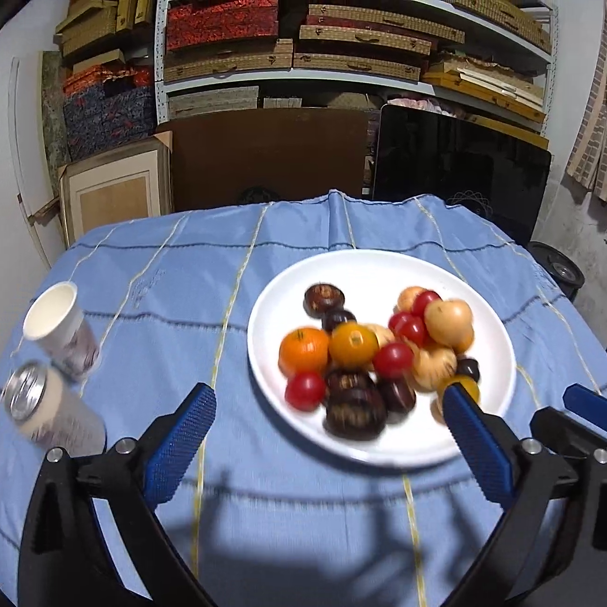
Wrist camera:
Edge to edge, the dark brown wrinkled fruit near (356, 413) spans 4.3 cm.
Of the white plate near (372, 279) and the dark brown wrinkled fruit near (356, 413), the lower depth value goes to the dark brown wrinkled fruit.
